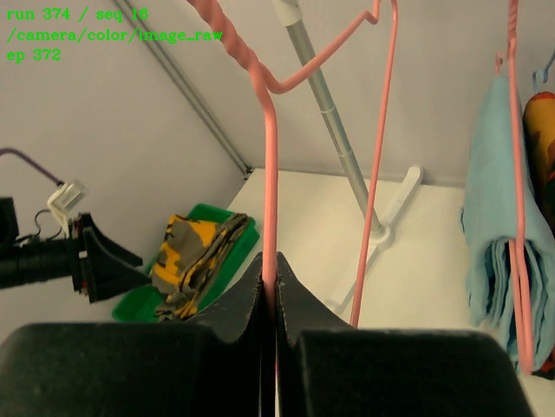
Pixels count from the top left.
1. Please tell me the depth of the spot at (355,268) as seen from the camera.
658 mm
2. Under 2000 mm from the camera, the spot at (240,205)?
Yes
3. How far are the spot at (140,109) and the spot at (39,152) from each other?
248 mm
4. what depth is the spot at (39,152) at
702 mm
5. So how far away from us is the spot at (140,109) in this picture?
844 mm
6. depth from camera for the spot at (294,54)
660 mm
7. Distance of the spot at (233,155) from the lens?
1069 mm
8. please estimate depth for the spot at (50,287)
757 mm
